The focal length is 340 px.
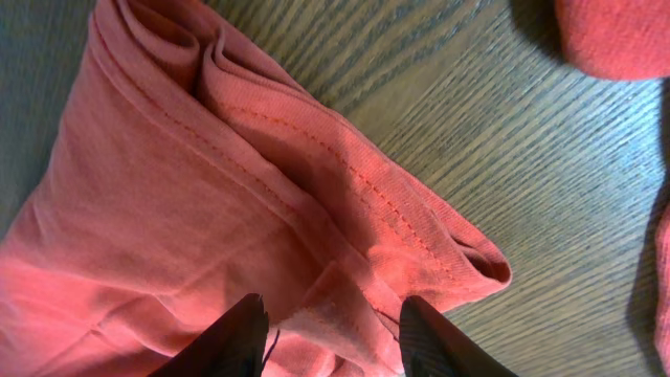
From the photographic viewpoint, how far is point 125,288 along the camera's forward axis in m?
0.138

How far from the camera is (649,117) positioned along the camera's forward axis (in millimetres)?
83

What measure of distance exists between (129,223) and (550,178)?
131 millimetres

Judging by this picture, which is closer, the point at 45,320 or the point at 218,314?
the point at 218,314

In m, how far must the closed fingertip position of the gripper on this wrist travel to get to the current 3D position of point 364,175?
0.040

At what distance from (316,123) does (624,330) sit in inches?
4.75

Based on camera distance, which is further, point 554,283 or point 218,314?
point 218,314

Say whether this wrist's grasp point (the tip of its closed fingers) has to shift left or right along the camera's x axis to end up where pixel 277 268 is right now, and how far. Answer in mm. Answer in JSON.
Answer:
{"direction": "left", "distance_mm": 19}

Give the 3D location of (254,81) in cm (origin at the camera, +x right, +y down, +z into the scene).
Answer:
(-2.0, -2.7, 8.7)

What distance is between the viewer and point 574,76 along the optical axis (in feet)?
0.272

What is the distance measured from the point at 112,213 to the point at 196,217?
0.027m

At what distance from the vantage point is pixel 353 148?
3.85 inches

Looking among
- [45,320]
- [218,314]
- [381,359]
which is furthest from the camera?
[45,320]

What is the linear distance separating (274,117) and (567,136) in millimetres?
79

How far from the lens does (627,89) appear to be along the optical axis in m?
0.081

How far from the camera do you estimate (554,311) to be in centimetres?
11.4

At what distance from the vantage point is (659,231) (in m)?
0.093

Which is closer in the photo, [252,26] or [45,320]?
[252,26]

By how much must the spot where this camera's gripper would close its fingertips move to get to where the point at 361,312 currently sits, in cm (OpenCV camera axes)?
(0.9, 0.3, 0.8)

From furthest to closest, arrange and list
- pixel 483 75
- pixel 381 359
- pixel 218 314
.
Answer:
1. pixel 218 314
2. pixel 381 359
3. pixel 483 75

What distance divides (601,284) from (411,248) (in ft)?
0.202

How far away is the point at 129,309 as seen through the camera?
154 mm

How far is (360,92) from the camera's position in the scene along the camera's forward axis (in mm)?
97

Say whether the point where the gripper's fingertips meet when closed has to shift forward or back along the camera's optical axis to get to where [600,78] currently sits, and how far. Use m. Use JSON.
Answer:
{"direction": "back", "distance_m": 0.020}

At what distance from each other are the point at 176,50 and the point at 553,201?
10.9 centimetres

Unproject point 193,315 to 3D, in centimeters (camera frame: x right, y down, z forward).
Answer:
(-5.6, 5.2, 13.7)

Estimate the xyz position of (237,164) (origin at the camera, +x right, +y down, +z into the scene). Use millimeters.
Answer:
(-27, -6, 97)
